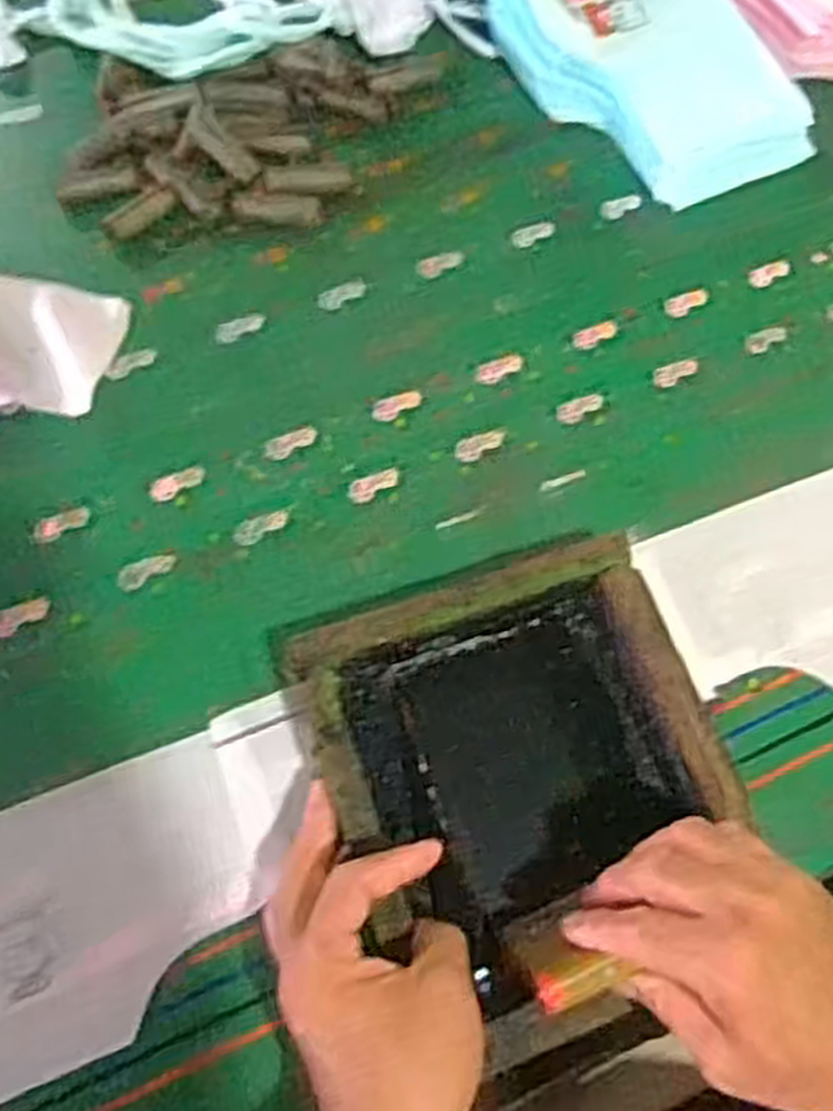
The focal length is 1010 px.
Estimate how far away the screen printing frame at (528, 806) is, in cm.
55.9
